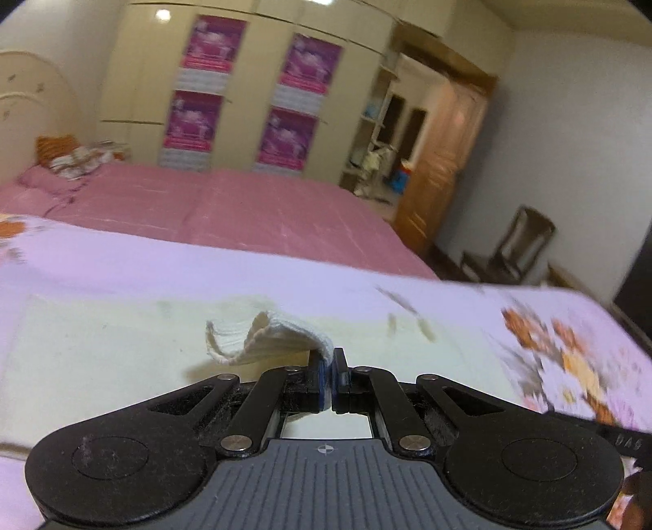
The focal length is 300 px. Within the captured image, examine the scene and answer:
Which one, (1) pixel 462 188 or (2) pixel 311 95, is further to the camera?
(1) pixel 462 188

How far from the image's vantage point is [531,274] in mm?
2031

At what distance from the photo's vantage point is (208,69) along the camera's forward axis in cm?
163.4

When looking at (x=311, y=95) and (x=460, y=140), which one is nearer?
(x=311, y=95)

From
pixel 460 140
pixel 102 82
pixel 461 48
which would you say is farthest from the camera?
pixel 460 140

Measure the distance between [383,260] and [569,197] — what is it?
1838 mm

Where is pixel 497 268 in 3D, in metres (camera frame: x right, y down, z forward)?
(1.400, -0.121, 2.193)

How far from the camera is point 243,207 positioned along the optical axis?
114.0 centimetres

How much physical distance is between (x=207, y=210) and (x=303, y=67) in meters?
1.57

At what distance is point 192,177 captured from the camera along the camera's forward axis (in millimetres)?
1435

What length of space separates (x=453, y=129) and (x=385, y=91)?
2.665 ft

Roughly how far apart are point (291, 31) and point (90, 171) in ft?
5.34

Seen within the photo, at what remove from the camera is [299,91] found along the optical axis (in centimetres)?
193.2

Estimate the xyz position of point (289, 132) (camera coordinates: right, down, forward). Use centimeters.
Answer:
(-26.4, -113.9, 210.6)

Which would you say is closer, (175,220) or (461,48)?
(175,220)

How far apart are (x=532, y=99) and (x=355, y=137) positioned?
1.73 meters

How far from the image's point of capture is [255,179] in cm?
156.4

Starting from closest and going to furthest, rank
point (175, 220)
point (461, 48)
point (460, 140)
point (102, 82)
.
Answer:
point (175, 220)
point (102, 82)
point (461, 48)
point (460, 140)

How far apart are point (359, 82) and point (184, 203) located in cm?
174.3

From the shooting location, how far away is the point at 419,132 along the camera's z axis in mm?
5222

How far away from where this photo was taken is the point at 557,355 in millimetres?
308

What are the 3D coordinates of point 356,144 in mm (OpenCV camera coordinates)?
(297, -1295, 2630)

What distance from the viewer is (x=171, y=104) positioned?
169.3 cm
